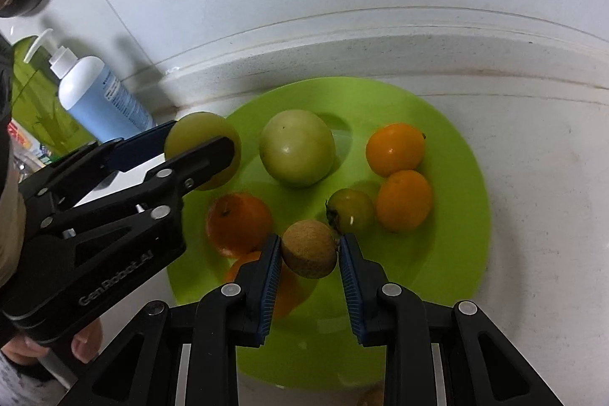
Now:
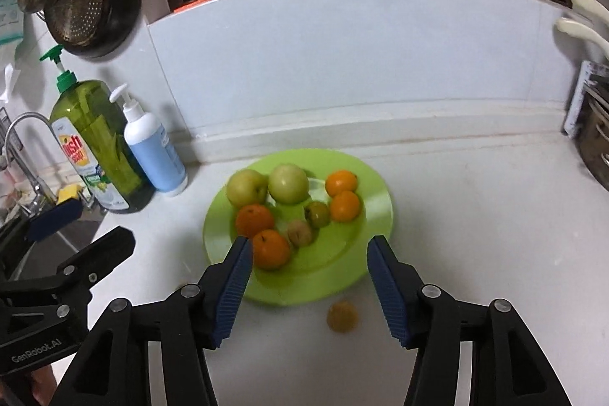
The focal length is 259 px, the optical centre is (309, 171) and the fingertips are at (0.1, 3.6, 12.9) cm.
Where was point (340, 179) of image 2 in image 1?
[392, 144]
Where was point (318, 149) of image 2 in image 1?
[352, 78]
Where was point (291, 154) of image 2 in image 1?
[306, 88]
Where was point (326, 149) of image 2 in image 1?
[365, 78]
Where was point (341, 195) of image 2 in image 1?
[396, 175]
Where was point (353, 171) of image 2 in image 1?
[415, 125]
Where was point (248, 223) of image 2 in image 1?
[224, 231]
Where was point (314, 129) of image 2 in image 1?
[344, 45]
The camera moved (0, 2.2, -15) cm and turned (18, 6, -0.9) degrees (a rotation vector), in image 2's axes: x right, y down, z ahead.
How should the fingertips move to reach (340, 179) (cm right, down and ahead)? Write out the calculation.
Match in image 1: (392, 144)
Lens distortion: small
Without the rotation = (392, 144) rotated by (-18, -6, 0.9) degrees = (364, 227)
Shift in y = 227 - 179 = 48 px
Pixels from centre = 227 - 171 = 56 px
Depth = (focal length * move down - pixels from centre * move ahead) / shift = (259 * 2.2 - 56 * (-15)) / 48 = (569.8 - (-840)) / 48 = 1409.8 / 48 = 29.4 cm
Right of the camera = (x - centre x) * depth / focal length = (340 - 309) * 29.4 / 259 = 3.5 cm
Down from the camera = (y - centre y) * depth / focal length = (179 - 171) * 29.4 / 259 = 0.9 cm
From the fingertips = (right, down, depth) - fingertips = (3.5, 0.9, 29.4) - (0.1, 3.6, 12.9) = (3.4, -2.7, 16.5) cm
If I closed now, would that point be between the fingertips? no
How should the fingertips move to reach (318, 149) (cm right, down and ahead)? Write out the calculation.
Match in image 1: (352, 78)
Lens distortion: too large to triangulate
Depth ~ 36.6 cm
Right of the camera = (x - centre x) * depth / focal length = (318 - 309) * 36.6 / 259 = 1.3 cm
Down from the camera = (y - centre y) * depth / focal length = (149 - 171) * 36.6 / 259 = -3.1 cm
From the fingertips = (right, down, depth) - fingertips = (1.3, -3.1, 36.6) - (0.1, 3.6, 12.9) = (1.2, -6.7, 23.7) cm
If I closed now, would that point be between the fingertips? no
